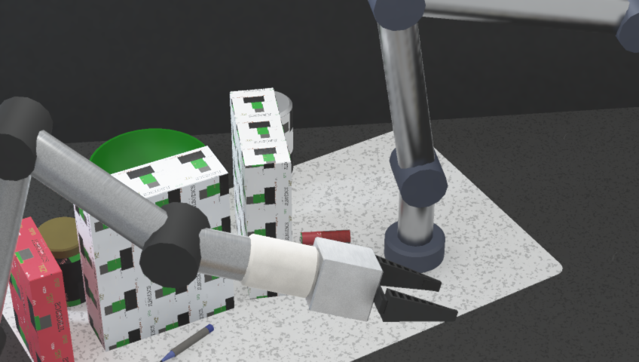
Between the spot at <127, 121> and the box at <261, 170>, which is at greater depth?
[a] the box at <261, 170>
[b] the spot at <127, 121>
b
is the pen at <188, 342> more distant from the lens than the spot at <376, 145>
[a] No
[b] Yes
a
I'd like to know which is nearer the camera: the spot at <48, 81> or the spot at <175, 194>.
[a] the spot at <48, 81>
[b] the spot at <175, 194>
b
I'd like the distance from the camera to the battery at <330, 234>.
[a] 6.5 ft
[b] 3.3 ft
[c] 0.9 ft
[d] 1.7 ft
a
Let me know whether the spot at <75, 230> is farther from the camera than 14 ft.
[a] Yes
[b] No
b
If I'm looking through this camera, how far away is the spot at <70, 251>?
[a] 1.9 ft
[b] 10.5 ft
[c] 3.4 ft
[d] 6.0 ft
d
